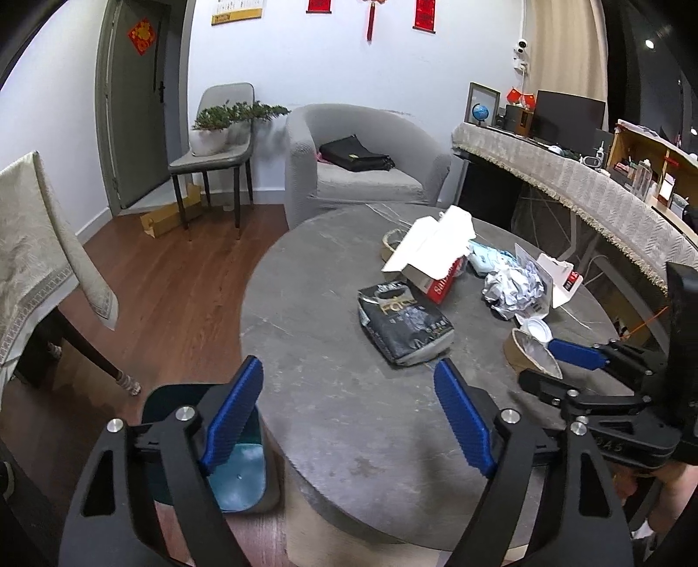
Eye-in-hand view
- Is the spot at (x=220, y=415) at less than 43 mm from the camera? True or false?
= false
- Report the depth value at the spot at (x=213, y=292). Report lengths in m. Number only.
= 0.983
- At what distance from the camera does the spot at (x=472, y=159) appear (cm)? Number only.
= 133.4
